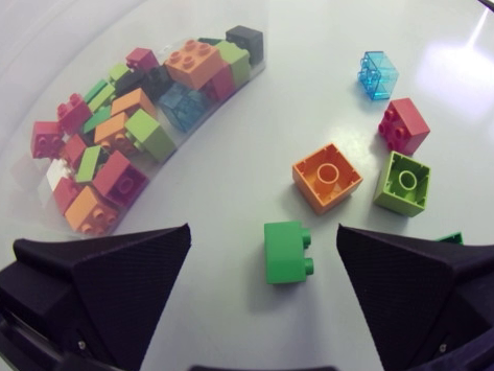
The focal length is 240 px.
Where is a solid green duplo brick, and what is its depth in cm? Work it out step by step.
Pixel: (288, 252)
Endpoints: (264, 253), (305, 251)
Size in pixels = sqrt((305 - 264)^2 + (253 - 251)^2) = 41 px
Real size: about 2.0 cm
Distance = focal length * real size / size in pixels = 240 * 2.0 / 41 = 11.7 cm
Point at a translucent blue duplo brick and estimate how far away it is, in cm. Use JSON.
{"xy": [379, 76], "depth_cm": 16.3}
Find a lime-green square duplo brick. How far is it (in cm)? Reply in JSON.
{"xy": [402, 183], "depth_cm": 14.0}
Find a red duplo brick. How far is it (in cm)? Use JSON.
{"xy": [404, 124], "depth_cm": 13.8}
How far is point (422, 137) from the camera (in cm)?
13.8
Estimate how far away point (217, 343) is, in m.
0.119
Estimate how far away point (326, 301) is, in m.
0.125
